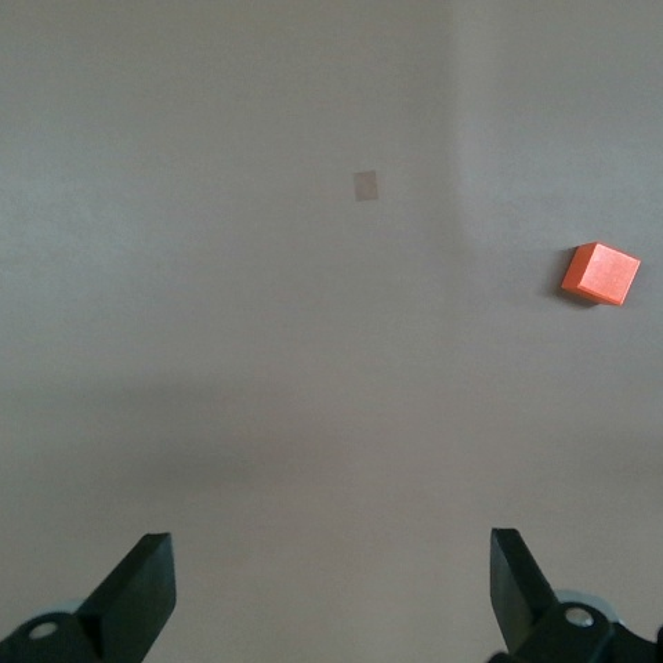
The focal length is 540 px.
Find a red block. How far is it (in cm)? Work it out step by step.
Position in the image: (600, 275)
Edges: (572, 261), (630, 285)
Apparent size = sqrt((630 - 572)^2 + (285 - 261)^2) = 63 px
True size: about 6.0 cm
Depth = focal length * true size / apparent size = 540 * 6.0 / 63 = 51.4 cm
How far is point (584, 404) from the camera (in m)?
0.591
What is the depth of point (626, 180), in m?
0.567
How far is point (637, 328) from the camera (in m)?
0.584
